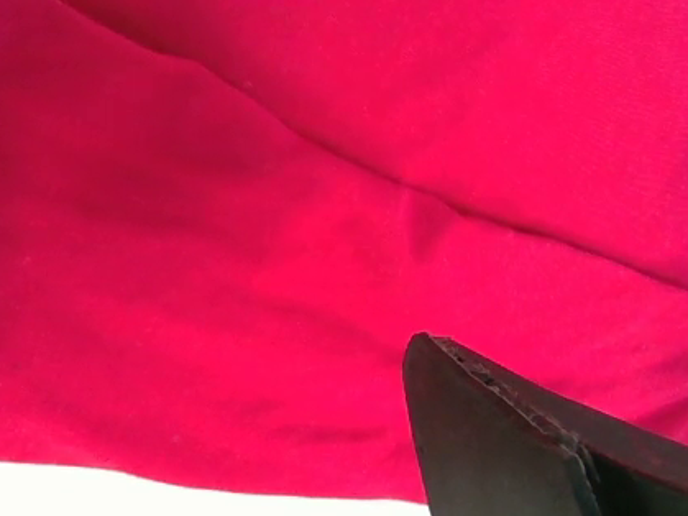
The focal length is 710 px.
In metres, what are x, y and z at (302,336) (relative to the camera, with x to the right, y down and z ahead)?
(-0.014, 0.024, 0.224)

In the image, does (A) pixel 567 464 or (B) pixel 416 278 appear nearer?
(A) pixel 567 464

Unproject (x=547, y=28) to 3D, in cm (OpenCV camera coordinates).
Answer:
(6.0, -6.9, 22.7)

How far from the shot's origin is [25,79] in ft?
0.480

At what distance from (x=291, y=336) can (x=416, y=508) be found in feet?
0.391

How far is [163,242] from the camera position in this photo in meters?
0.183

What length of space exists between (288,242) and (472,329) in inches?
3.62

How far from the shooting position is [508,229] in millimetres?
254

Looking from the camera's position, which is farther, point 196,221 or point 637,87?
point 637,87

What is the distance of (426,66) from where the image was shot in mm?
208

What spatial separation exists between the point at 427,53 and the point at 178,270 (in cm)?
9.3

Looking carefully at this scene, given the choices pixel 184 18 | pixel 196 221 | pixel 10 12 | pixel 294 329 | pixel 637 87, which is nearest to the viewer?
pixel 10 12

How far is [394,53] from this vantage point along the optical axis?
20.0 centimetres

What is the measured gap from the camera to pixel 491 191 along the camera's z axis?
0.243 m

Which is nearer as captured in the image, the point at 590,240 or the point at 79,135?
the point at 79,135

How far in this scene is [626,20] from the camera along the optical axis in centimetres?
24.4

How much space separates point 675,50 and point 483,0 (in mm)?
90

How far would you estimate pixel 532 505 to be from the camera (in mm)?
97

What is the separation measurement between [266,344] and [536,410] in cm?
12.5

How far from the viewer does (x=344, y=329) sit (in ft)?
0.763

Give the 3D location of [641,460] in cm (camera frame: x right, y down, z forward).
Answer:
(3.2, 2.2, 8.5)

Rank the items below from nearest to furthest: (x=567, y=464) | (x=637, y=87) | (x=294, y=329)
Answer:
(x=567, y=464), (x=294, y=329), (x=637, y=87)

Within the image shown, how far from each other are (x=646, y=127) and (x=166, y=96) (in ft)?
0.593
